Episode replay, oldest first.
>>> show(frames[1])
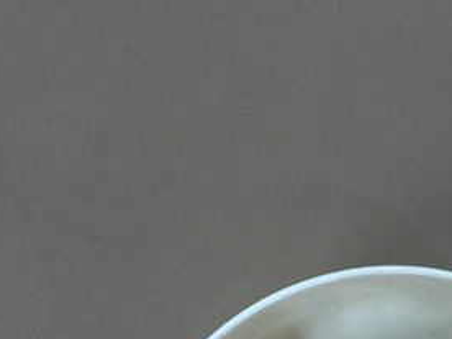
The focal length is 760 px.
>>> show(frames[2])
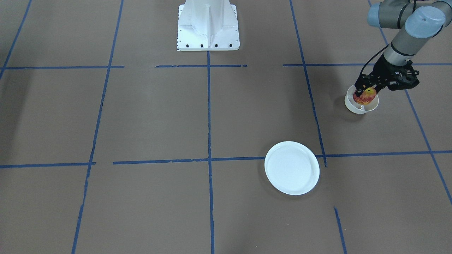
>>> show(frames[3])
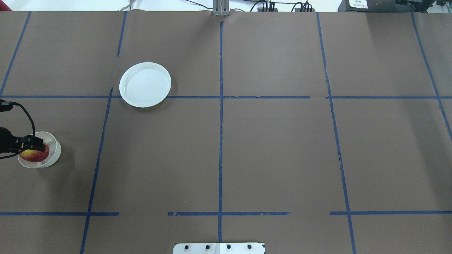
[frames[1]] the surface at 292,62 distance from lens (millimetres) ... 216
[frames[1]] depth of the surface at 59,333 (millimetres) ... 217
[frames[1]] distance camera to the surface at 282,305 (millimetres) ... 175
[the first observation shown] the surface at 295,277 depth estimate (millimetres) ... 211
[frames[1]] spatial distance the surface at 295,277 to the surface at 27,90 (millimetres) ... 93
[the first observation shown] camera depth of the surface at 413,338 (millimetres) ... 194
